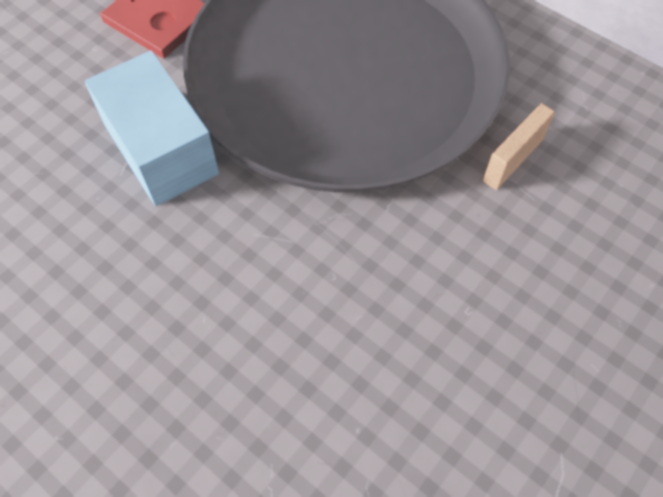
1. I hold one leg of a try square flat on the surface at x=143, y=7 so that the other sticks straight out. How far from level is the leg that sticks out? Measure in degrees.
90
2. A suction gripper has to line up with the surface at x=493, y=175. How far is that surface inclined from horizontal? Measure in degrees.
90
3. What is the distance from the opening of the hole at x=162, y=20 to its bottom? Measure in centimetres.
0.5
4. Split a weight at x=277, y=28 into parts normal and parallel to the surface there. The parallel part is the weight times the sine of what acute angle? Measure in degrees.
0
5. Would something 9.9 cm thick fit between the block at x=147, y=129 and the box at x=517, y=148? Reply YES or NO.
YES
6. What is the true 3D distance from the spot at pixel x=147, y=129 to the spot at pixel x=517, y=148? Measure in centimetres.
26.1
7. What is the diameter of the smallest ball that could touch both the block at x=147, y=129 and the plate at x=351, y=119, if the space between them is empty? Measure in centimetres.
0.6
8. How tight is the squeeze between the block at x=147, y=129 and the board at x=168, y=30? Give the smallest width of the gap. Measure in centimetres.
4.0
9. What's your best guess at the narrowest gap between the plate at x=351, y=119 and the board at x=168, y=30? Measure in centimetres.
0.9
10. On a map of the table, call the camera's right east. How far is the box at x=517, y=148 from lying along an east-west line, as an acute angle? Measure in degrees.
48
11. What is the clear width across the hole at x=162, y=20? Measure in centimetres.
2.2
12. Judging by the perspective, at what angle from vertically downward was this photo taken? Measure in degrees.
28
